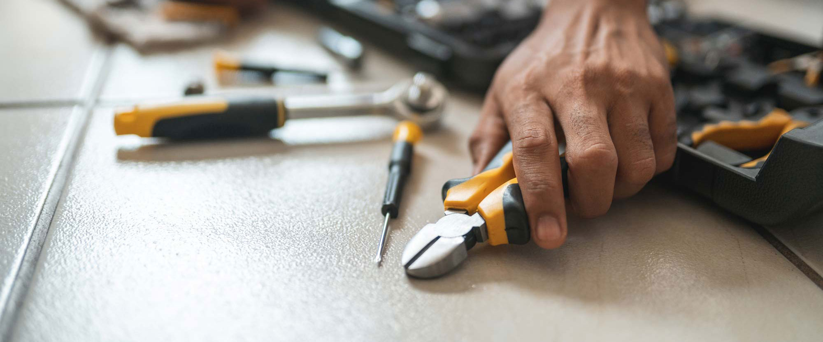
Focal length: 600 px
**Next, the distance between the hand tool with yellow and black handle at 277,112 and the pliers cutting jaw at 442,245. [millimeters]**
180 millimeters

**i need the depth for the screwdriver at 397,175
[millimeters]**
388 millimeters

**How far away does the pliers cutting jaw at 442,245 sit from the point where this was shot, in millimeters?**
315 millimeters

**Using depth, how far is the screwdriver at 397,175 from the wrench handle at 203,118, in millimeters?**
143 millimeters

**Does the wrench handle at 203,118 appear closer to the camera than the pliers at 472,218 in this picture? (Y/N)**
N

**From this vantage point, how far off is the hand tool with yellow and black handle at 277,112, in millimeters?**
431 millimeters

